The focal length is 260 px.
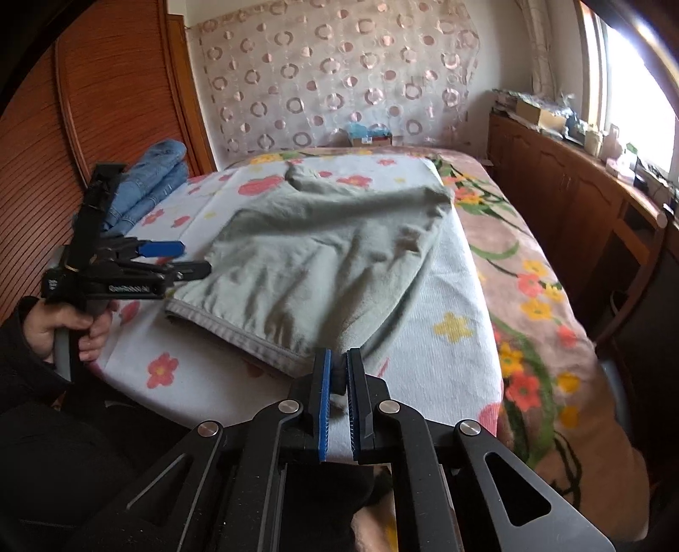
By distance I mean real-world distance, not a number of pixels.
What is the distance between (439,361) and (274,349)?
10.0 cm

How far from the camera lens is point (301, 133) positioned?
78.67 inches

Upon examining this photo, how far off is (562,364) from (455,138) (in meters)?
2.148

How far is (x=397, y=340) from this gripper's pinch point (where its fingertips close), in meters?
0.055

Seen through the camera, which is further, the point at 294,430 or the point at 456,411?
the point at 456,411

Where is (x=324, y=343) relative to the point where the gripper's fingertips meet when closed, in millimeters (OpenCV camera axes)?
(-7, -9, 26)

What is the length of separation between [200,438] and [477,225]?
0.791 metres

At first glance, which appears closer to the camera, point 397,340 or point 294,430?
point 294,430

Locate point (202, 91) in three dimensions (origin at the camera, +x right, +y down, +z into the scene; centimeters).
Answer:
(-119.2, -183.9, 168.8)

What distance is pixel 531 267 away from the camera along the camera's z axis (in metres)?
0.509

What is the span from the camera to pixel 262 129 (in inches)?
78.28

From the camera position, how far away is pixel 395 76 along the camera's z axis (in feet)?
5.080

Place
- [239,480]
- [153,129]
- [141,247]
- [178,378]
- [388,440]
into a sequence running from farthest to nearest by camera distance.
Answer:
[153,129]
[141,247]
[178,378]
[388,440]
[239,480]

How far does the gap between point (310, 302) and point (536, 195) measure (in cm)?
174.2

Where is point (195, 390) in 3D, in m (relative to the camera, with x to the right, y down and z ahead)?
(-0.096, 0.064, 0.159)

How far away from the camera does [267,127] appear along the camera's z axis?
6.470 ft

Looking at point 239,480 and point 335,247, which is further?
point 335,247

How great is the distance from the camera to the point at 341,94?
1727mm

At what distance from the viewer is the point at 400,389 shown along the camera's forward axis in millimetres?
144

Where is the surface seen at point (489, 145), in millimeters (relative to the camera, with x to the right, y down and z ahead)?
(1283, -1250, 1718)

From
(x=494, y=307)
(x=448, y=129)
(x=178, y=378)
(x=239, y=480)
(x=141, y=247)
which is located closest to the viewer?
(x=239, y=480)

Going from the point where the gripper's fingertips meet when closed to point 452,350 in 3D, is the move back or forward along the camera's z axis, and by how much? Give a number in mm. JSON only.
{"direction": "forward", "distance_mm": 27}

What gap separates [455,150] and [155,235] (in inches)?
91.41

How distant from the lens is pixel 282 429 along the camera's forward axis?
7.4 cm

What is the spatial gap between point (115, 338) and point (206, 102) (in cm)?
257.0

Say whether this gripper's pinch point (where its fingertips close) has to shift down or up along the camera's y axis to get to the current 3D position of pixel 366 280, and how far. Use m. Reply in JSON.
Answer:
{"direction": "up", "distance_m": 0.047}

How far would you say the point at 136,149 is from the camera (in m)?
0.832
